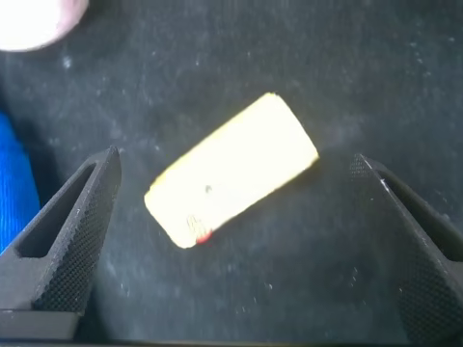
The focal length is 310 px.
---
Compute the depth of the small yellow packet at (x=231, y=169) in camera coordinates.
11.4 centimeters
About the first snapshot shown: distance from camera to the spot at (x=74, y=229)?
8.3 centimeters
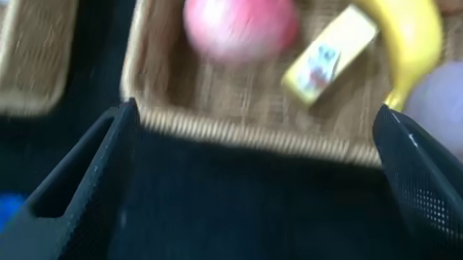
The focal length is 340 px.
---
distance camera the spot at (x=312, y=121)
25.0 centimeters
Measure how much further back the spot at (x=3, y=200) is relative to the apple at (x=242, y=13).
6.1 centimeters
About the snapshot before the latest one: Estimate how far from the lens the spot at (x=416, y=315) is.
8.6 centimeters
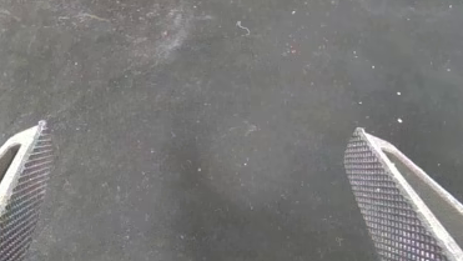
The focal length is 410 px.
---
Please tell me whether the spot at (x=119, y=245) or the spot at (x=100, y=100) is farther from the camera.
the spot at (x=100, y=100)
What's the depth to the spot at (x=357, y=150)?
13.1 centimeters
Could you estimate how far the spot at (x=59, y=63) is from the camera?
22.5 centimeters
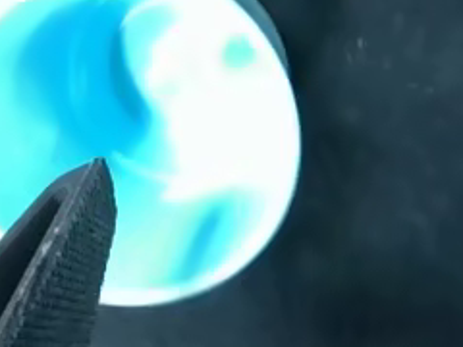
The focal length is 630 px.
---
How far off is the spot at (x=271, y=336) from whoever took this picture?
26.3 centimeters
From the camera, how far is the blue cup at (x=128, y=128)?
23.6 centimeters
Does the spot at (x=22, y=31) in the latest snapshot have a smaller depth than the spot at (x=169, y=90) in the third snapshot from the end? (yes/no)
yes
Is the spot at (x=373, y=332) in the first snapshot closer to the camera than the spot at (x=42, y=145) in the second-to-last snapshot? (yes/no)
no
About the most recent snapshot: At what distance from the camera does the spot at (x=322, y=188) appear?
24.1 centimeters
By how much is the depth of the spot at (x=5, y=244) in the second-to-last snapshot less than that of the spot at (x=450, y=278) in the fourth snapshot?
16.3 centimeters
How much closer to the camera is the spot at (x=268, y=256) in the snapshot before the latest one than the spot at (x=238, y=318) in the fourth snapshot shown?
6.8 centimeters
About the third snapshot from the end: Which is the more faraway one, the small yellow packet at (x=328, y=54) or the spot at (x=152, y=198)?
the spot at (x=152, y=198)
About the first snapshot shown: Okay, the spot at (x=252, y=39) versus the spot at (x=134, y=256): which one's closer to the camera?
the spot at (x=252, y=39)
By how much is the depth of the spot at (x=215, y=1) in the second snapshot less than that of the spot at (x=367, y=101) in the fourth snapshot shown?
3.6 centimeters
